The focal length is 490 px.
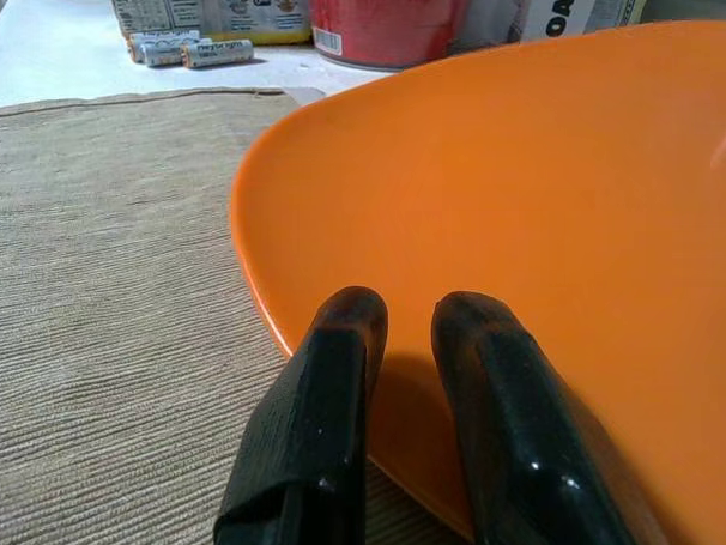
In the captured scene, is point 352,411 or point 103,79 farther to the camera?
point 103,79

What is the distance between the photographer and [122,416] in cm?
10.3

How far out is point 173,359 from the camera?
11.5 centimetres

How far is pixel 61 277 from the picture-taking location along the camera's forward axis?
5.43 inches

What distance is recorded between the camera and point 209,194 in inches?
6.95

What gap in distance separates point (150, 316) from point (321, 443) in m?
0.083

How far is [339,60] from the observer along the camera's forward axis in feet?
1.103

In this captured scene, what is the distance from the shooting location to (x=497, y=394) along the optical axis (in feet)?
0.218

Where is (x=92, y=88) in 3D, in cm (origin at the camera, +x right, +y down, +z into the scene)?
(-15.3, -10.5, 27.6)

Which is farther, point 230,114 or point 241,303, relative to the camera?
point 230,114

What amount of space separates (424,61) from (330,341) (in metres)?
0.310

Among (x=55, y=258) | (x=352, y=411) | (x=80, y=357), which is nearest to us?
(x=352, y=411)

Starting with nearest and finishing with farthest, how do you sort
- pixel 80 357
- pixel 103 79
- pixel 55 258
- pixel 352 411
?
pixel 352 411
pixel 80 357
pixel 55 258
pixel 103 79

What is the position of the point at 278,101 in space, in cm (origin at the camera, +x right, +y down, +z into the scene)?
(-4.6, -9.3, 26.3)

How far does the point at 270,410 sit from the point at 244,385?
0.135 ft

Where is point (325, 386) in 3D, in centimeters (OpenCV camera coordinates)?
(-0.5, 1.6, 6.8)

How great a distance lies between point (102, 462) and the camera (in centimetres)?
9.5

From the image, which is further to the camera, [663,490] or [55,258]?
[55,258]

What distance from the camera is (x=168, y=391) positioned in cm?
10.9

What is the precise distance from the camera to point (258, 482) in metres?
0.061

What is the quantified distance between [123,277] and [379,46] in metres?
0.253

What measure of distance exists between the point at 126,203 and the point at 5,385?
80mm

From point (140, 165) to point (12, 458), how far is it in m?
0.128
